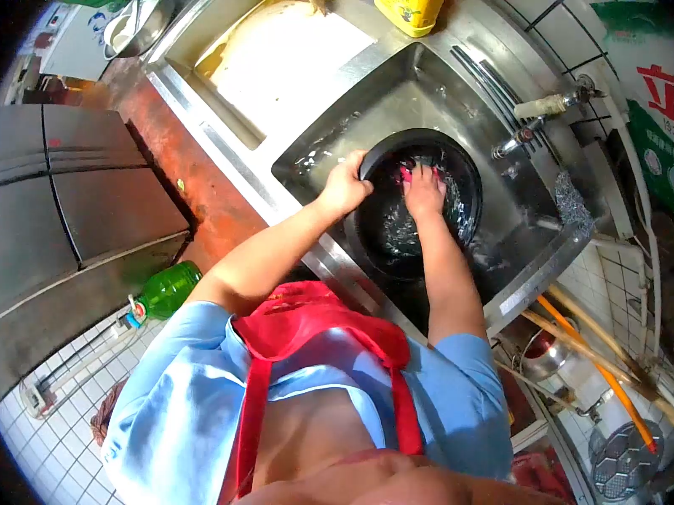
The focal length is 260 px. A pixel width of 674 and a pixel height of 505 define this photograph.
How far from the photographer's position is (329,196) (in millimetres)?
376

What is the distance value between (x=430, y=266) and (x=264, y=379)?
0.331 meters

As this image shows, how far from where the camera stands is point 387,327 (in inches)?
11.64

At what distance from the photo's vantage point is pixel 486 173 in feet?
1.697

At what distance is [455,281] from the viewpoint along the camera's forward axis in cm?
35.7

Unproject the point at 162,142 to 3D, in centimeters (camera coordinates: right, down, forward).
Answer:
(-111.0, -69.4, 124.6)

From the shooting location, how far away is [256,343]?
0.222 metres

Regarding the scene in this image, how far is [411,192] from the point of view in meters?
0.520

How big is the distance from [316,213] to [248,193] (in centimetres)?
20.1

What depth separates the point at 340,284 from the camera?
0.493m

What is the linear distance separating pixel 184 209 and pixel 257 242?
1279mm

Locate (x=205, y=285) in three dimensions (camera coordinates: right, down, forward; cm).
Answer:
(-16.0, 3.9, 28.3)

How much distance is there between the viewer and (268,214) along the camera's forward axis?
0.495 meters

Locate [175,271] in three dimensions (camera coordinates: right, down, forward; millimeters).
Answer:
(-915, 101, 1254)

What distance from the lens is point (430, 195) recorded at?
19.60 inches
